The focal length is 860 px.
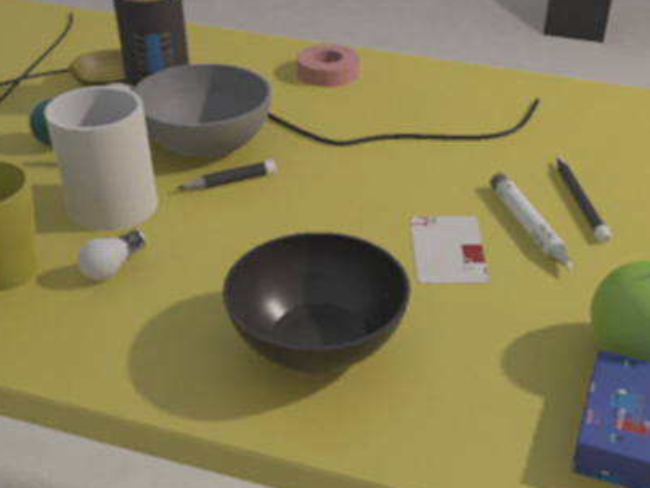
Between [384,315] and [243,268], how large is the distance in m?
0.100

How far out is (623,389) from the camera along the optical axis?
1.658 feet

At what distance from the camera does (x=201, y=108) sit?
2.715 feet

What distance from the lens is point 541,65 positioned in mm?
2818

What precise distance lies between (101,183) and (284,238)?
0.162 metres

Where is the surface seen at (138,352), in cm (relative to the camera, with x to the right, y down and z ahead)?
(-12.4, 7.2, 57.5)

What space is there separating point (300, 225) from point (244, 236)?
4.7 cm

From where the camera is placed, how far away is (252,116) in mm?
742

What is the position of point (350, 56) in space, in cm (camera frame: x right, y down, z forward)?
(2.7, -19.7, 91.0)

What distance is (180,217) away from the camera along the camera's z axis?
70.4 centimetres

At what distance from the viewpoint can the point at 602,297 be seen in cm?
54.0

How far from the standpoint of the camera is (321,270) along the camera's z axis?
609 mm

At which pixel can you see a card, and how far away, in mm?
(448, 249), 664 mm

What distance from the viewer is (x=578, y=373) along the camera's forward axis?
0.554 metres
